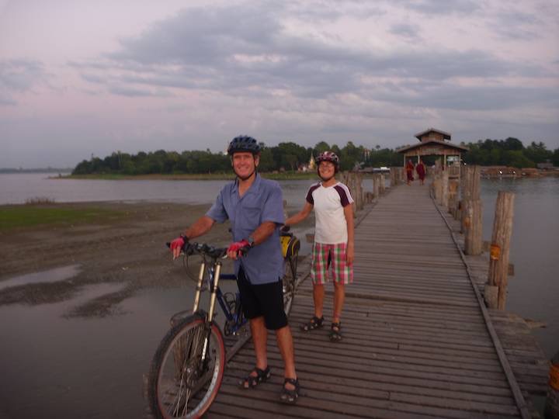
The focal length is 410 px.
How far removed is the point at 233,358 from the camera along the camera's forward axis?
4.14 m

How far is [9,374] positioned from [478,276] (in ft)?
25.7

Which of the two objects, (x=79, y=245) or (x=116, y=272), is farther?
(x=79, y=245)

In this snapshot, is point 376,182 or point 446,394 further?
point 376,182

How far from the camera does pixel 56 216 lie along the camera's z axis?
2612 centimetres

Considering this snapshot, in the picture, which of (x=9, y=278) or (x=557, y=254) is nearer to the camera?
(x=9, y=278)

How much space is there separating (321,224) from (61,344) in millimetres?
6182

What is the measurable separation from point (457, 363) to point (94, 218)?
25.8 metres

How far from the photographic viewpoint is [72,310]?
9828 mm

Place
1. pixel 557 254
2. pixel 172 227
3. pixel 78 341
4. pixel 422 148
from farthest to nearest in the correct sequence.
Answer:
pixel 422 148, pixel 172 227, pixel 557 254, pixel 78 341

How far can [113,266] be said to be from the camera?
14.1m

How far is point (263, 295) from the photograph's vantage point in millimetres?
3252

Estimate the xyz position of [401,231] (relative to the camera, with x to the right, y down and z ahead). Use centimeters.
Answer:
(331, 60, 1126)

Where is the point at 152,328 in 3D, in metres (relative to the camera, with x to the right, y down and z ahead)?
(-2.71, 2.54, 8.82)

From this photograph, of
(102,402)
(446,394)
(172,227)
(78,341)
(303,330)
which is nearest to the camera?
(446,394)

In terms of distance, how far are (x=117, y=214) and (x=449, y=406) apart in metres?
28.2

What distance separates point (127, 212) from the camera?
98.3ft

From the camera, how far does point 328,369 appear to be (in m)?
3.91

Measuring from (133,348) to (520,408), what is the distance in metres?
6.52

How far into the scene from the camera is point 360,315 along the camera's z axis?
5371 mm

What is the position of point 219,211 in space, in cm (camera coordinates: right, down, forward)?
(-49, 2, 339)

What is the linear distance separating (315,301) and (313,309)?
0.79 m

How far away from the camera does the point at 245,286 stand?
335 centimetres
